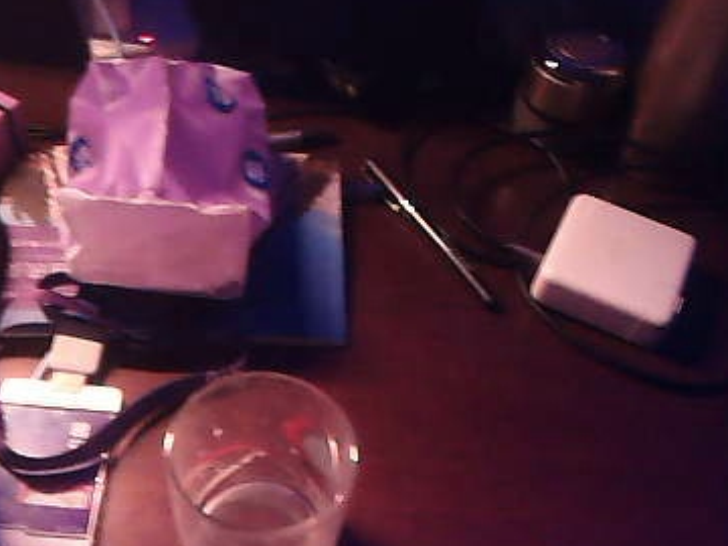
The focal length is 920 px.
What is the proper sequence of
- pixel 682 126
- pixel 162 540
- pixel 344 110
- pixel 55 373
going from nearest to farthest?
1. pixel 162 540
2. pixel 55 373
3. pixel 682 126
4. pixel 344 110

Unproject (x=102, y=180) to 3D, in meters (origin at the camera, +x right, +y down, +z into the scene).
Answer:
(-0.133, -0.047, 0.465)

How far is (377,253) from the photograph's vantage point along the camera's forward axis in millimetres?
576

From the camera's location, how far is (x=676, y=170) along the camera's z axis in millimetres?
633

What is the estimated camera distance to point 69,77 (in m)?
0.656

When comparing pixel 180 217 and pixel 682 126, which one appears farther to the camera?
pixel 682 126

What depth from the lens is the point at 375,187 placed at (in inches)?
24.03

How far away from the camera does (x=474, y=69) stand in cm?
70.3

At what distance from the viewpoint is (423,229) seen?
0.589 metres

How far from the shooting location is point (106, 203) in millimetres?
458

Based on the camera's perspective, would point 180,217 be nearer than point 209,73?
Yes

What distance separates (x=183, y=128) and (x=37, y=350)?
14.6 centimetres

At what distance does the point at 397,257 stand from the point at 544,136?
5.84 inches

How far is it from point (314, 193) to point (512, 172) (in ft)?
0.470

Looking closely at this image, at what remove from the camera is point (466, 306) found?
0.555m

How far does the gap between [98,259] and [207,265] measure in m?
0.057

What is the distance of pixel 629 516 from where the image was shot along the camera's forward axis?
0.472 meters

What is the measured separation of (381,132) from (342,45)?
0.088m

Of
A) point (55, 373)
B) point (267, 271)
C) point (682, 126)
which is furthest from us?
point (682, 126)

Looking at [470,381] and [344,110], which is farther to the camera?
[344,110]

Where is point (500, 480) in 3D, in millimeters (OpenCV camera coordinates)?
(72, 109, 478)

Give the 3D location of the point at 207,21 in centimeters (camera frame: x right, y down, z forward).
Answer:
(-11.7, -18.6, 69.6)

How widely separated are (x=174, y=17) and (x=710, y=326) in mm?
419
